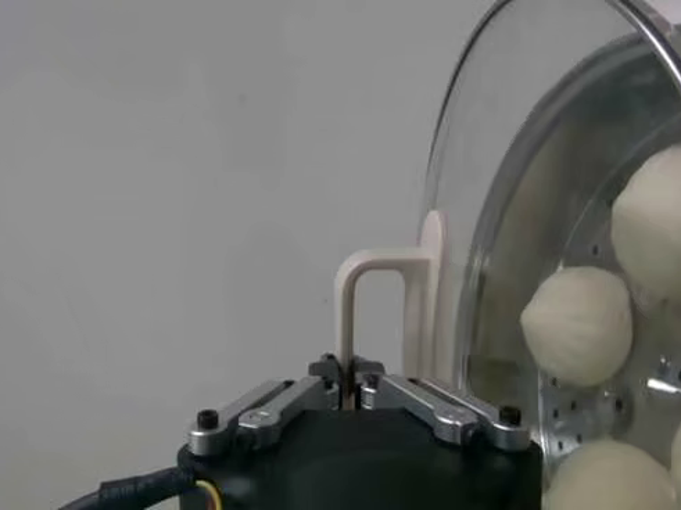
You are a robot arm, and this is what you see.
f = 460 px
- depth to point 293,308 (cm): 56.2
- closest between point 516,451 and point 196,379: point 516,451
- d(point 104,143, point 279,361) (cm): 33.8
